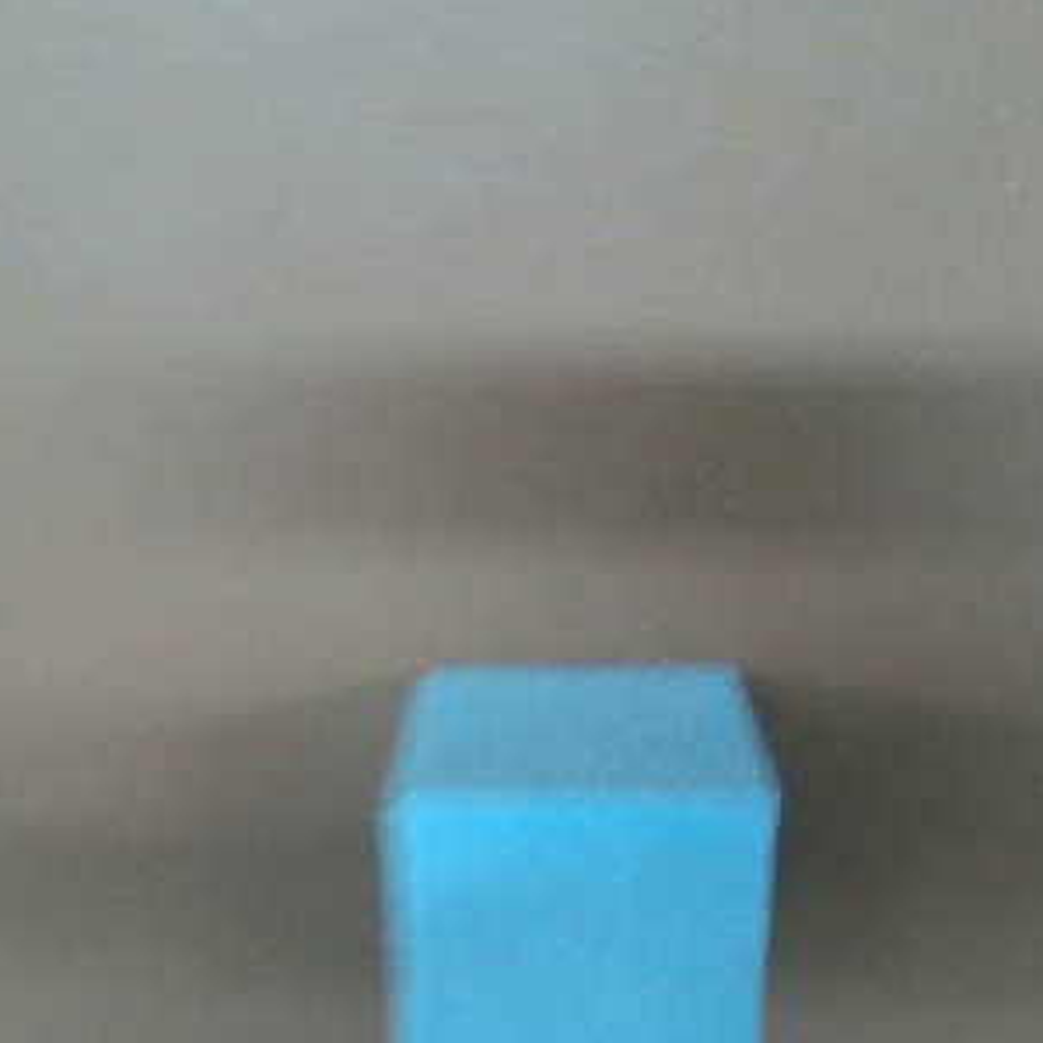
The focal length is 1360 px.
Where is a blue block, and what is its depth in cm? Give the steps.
Location: (579, 817)
Edges: (386, 901), (771, 901)
Size in pixels = 771 − 386 = 385 px
Physical size ≈ 5.7 cm
Depth = focal length × physical size / size in pixels = 1360 × 5.7 / 385 = 20.1 cm
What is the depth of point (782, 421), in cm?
24.3
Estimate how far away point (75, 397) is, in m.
0.245
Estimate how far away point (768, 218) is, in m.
0.230
